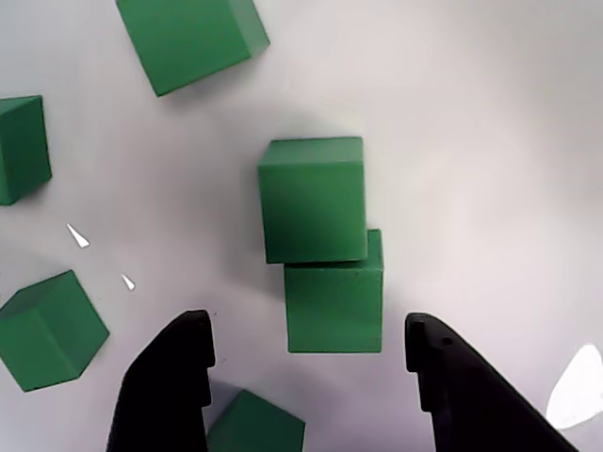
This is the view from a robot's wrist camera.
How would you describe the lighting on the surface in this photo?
The lighting is fairly bright and soft, with faint shadows and a few bright white patches on the surface.
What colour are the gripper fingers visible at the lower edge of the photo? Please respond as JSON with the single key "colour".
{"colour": "black"}
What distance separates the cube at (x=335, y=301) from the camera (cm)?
10.8 cm
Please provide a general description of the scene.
Several blocks are spread across a pale, smooth surface, with some of them cut off by the edges of the view. Two blocks near the centre appear close together, one overlapping the other from this viewpoint. Two gripper fingers extend into the view from the bottom.
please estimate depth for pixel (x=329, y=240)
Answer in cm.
10.2 cm
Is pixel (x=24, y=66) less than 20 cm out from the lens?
Yep
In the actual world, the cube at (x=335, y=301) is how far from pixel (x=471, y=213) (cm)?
3.7 cm
